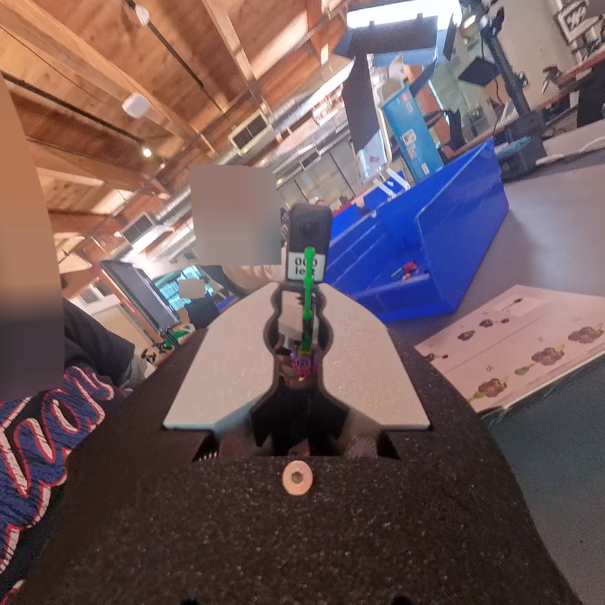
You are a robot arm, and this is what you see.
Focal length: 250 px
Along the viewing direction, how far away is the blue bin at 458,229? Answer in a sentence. The blue bin at 458,229 appears at a camera distance of 10.3in.
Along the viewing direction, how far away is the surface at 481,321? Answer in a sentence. The surface at 481,321 appears at a camera distance of 8.4in.
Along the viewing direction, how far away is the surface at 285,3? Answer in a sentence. The surface at 285,3 appears at a camera distance of 130.6in.
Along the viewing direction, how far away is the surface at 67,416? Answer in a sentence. The surface at 67,416 appears at a camera distance of 8.7in.
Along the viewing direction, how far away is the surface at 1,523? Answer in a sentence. The surface at 1,523 appears at a camera distance of 6.3in.
